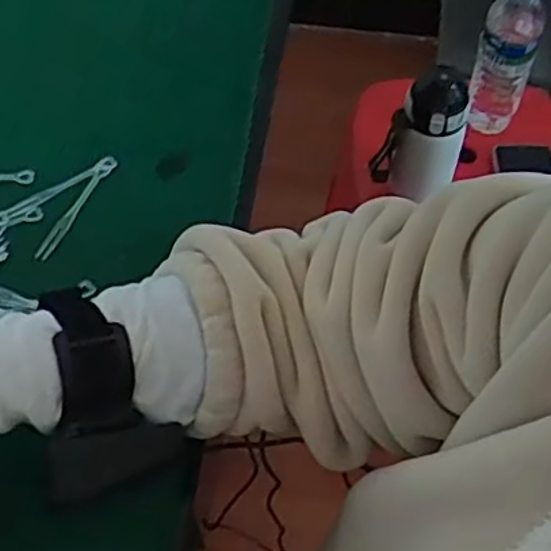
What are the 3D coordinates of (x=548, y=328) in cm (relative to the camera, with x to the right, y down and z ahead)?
(10.2, 2.0, 28.8)

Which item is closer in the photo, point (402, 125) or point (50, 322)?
point (50, 322)

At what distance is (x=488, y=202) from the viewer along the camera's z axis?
1.211ft

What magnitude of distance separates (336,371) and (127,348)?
10.6 centimetres

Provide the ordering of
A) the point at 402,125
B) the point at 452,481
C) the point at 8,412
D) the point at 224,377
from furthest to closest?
1. the point at 402,125
2. the point at 224,377
3. the point at 8,412
4. the point at 452,481

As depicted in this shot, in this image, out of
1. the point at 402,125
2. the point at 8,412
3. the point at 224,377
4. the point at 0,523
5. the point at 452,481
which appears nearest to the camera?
the point at 452,481

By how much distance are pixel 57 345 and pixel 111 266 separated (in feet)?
2.624

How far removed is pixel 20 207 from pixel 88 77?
0.443m

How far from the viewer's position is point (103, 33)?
0.859 metres

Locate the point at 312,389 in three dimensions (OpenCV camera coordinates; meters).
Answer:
(0.020, 0.061, 0.422)

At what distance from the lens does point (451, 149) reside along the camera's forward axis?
0.836m

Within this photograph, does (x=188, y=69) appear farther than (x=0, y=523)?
Yes

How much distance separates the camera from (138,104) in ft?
3.170

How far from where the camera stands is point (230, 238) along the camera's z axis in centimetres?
42.2

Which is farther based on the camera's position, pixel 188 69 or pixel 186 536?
pixel 188 69

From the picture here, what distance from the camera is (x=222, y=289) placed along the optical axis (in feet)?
1.345

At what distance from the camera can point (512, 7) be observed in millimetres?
850

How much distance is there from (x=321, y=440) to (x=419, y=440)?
66 millimetres

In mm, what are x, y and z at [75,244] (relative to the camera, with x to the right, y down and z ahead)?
(-285, -45, 1126)

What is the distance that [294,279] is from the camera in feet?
1.371

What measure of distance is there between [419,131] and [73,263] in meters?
0.575

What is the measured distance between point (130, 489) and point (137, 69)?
0.565 m

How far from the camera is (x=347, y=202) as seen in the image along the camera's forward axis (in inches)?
43.36
